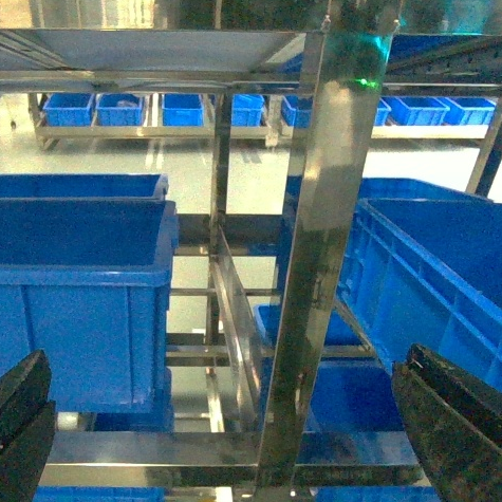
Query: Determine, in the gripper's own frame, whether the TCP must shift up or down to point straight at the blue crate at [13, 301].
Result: Go down.
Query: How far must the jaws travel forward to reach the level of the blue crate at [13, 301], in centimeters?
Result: Close to 25.8 cm.
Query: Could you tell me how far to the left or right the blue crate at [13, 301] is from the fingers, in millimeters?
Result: It comes to 178 mm to the left.
